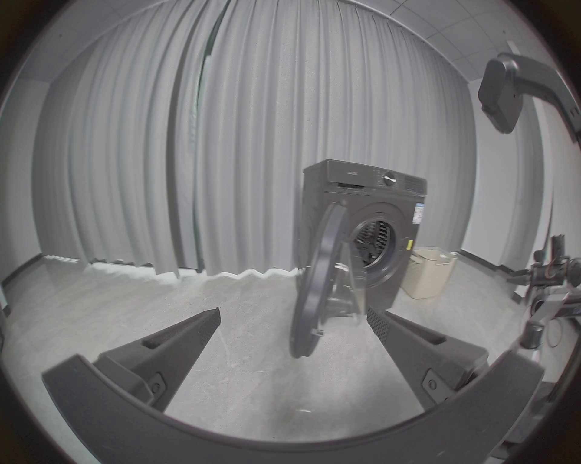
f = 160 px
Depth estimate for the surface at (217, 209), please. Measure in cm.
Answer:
It's about 107 cm away.
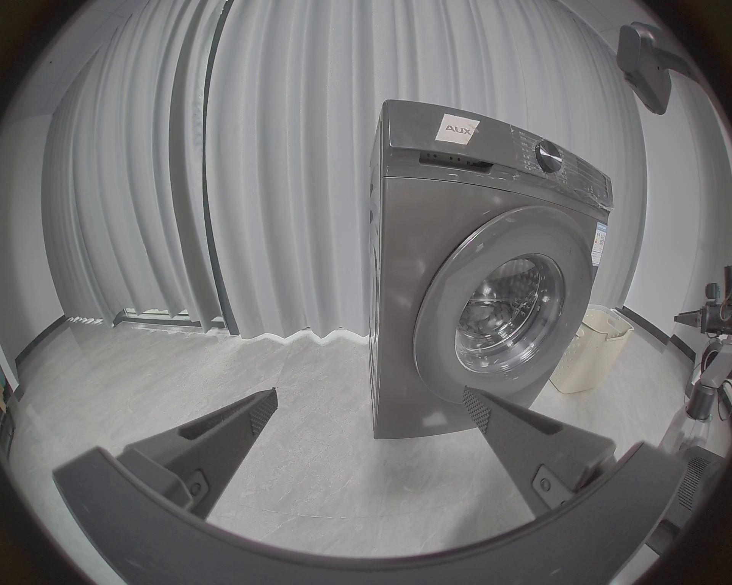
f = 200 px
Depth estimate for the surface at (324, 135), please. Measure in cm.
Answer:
It's about 67 cm away.
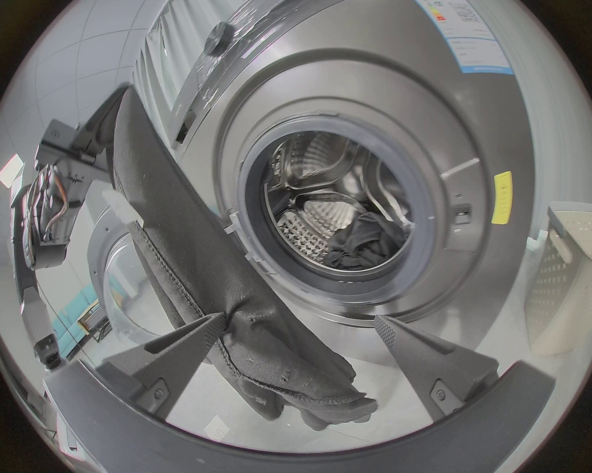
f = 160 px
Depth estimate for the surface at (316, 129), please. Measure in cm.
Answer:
It's about 16 cm away.
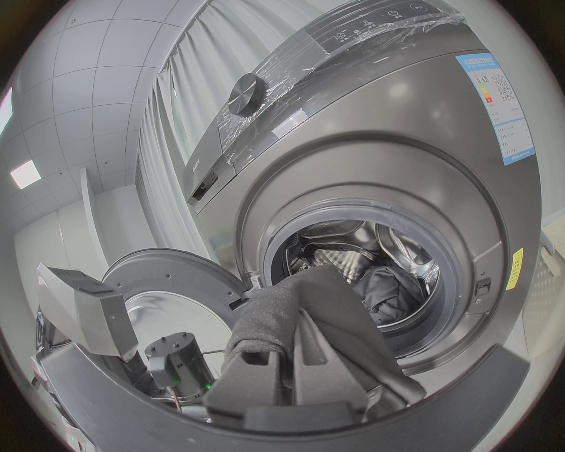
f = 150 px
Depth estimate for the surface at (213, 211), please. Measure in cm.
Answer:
It's about 30 cm away.
